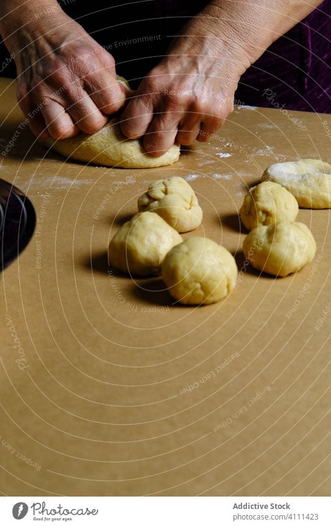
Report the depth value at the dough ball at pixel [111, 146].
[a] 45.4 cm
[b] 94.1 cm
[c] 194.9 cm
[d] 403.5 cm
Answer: b
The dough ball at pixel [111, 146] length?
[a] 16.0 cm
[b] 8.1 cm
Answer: a
